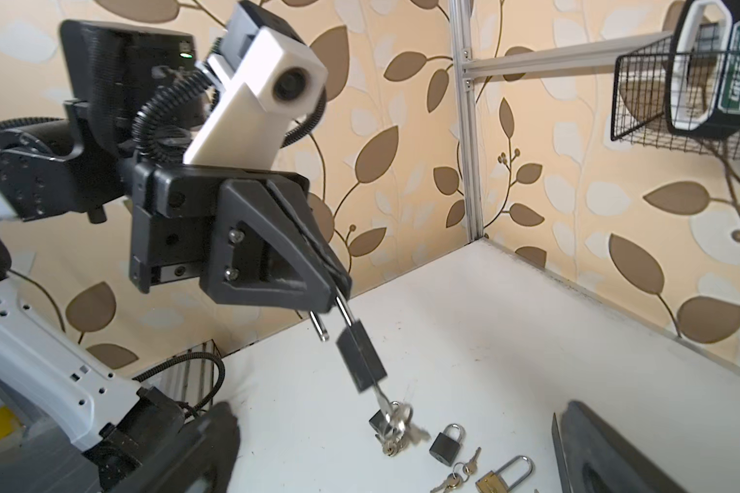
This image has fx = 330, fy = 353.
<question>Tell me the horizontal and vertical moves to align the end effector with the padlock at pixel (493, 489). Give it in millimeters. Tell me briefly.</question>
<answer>112 mm right and 338 mm down in the gripper's frame.</answer>
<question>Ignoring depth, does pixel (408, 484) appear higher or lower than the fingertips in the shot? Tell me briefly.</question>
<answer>In the shot, pixel (408, 484) appears lower than the fingertips.</answer>
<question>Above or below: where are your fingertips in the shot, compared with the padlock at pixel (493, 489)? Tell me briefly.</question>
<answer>In the shot, the fingertips are above the padlock at pixel (493, 489).</answer>
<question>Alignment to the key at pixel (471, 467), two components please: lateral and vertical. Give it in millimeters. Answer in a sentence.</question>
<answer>It needs 93 mm right and 350 mm down.</answer>
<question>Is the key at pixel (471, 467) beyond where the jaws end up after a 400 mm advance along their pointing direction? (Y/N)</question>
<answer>N</answer>
